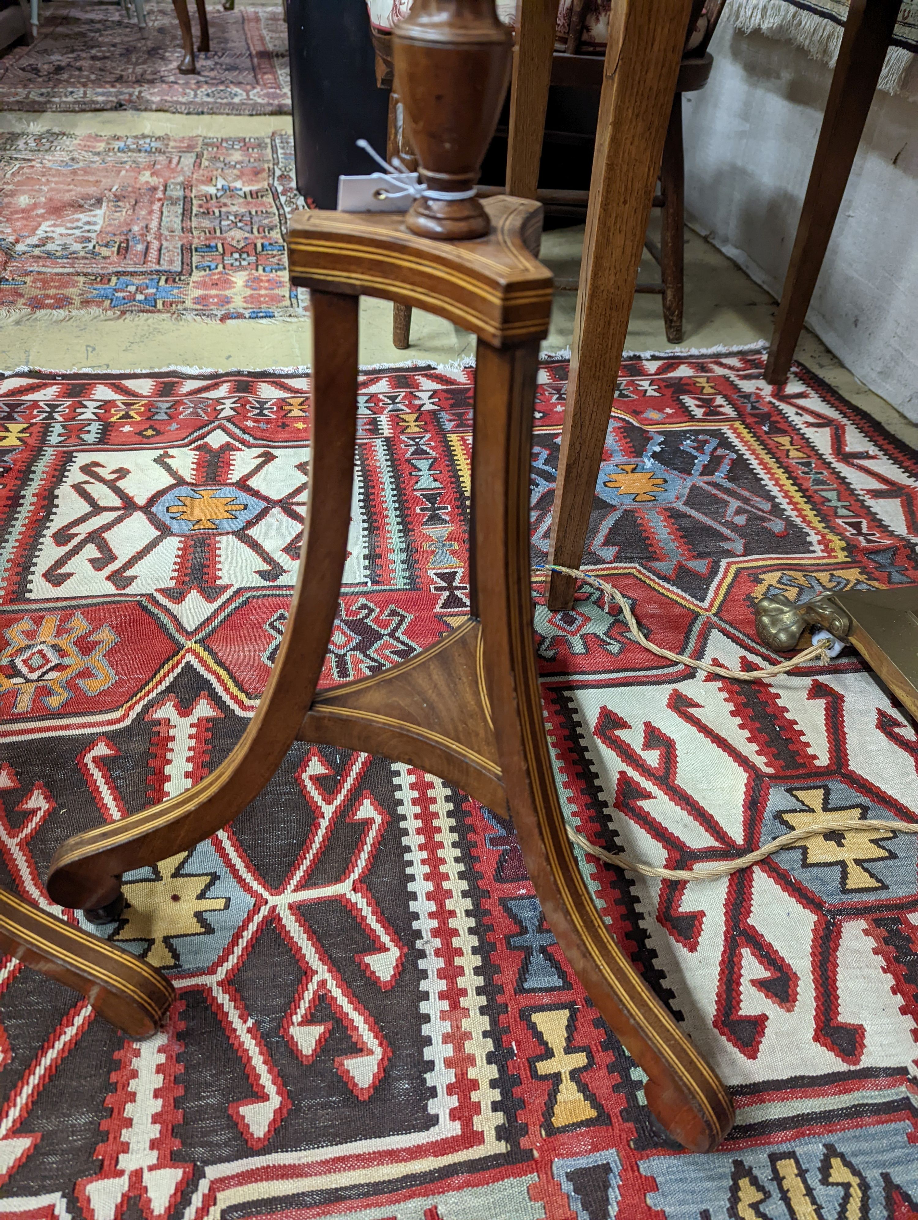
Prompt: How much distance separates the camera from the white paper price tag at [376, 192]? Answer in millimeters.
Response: Around 698 mm.

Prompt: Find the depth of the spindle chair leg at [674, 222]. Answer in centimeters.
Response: Around 170.1 cm.

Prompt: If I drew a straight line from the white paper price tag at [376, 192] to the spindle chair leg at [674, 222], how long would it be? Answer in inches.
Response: Around 43.6 in.

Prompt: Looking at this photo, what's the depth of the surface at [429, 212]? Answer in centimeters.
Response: Around 66.9 cm.

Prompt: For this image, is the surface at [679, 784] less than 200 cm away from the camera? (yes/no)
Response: Yes.

